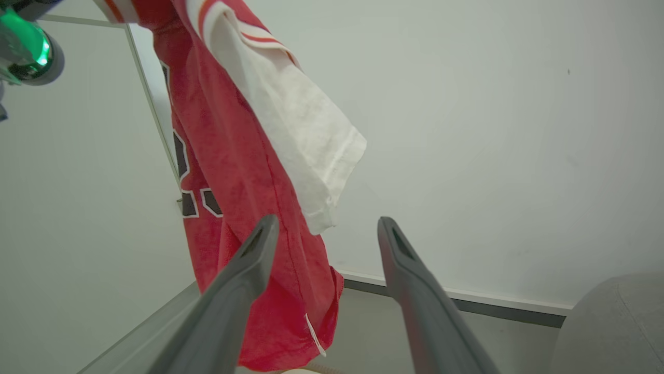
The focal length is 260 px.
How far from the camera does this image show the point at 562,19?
40.2 cm

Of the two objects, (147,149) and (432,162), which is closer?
(432,162)

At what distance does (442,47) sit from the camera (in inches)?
19.61

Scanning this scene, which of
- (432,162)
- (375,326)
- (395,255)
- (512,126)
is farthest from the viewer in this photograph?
(375,326)

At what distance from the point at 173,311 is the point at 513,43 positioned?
1.13 m

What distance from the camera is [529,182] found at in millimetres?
526

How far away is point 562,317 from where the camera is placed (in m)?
0.60

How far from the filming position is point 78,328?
0.59 metres

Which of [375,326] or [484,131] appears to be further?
[375,326]

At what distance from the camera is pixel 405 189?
2.155 ft

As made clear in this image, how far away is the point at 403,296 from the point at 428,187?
1.951 ft

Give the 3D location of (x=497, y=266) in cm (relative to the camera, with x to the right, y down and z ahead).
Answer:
(41.9, 15.2, 63.2)

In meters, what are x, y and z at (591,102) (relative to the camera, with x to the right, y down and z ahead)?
(0.468, -0.188, 0.429)

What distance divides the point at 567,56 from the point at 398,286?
23.30 inches

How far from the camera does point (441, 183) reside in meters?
0.61

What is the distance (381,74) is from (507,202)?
0.41 metres

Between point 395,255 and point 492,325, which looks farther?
point 492,325

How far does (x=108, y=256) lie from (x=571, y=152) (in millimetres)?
1104

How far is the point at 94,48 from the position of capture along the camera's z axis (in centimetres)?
62.5

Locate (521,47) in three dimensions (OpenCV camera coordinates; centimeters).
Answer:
(34.6, -29.0, 44.3)

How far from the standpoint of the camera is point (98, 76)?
633 mm

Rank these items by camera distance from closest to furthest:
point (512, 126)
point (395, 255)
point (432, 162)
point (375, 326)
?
point (395, 255)
point (512, 126)
point (432, 162)
point (375, 326)

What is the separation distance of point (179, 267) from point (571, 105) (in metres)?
1.10
